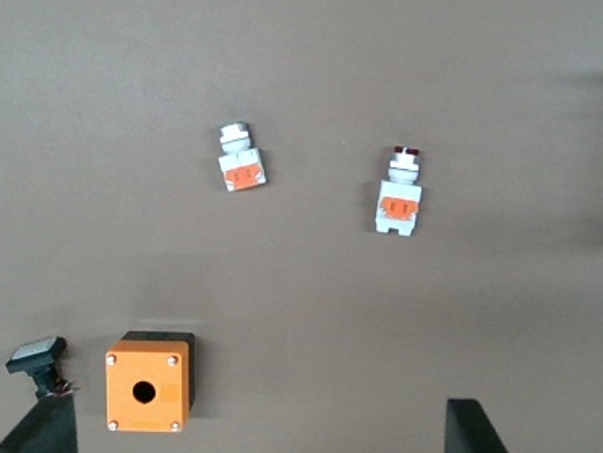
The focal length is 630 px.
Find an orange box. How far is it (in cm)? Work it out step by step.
Pixel: (149, 367)
Opposite edges: (107, 381), (192, 381)
Apparent size = 192 - 107 = 85 px
Real size ≈ 7.8 cm
Distance from the camera = focal length * real size / apparent size = 630 * 7.8 / 85 = 57.8 cm
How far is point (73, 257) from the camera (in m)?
0.635
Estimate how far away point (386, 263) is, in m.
0.628
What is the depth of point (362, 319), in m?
0.634
